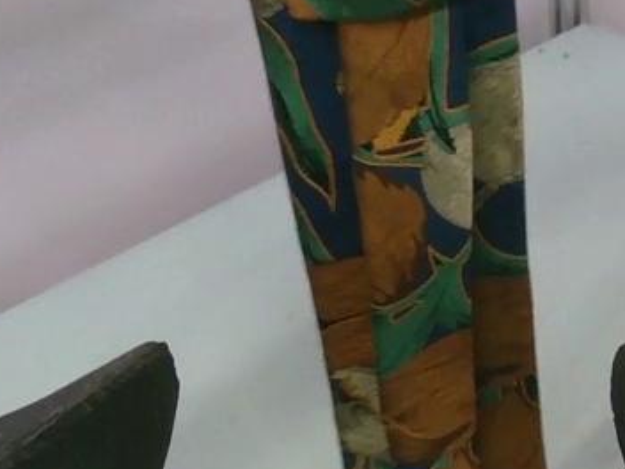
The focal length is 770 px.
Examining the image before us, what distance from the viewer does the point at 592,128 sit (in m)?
0.64

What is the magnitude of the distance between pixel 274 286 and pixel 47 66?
24.1cm

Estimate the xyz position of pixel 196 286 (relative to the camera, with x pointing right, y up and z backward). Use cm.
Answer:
(-8.6, -4.0, -59.0)

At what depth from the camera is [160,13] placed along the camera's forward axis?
2.063 ft

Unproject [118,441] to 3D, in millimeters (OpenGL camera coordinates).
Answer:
(-30, -33, -122)

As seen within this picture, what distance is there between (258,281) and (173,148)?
17.3 cm

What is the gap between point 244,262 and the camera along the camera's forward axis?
601 mm

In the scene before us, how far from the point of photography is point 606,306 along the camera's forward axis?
0.48m

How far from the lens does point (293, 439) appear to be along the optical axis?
0.45 meters

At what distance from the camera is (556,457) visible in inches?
15.77

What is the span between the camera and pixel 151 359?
0.462ft

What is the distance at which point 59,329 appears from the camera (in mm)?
586

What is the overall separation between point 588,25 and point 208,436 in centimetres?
59.8

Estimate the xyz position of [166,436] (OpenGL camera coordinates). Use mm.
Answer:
(-28, -39, -149)

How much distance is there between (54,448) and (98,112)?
0.57 m

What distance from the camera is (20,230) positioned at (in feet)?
2.15

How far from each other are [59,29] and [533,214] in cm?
38.1
